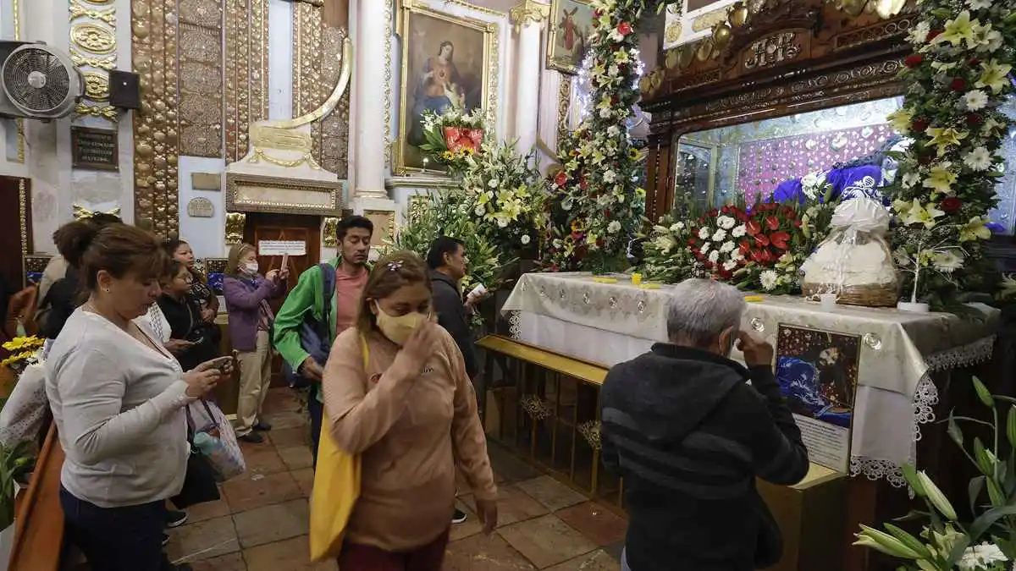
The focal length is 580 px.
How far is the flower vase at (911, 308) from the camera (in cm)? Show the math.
Endpoints: (897, 305), (929, 308)
True span ≈ 17.3 cm
Span in the image = √((929 - 897)² + (308 - 305)²) = 32 px
Distance = focal length × true span / span in the image = 580 × 17.3 / 32 = 313.6 cm
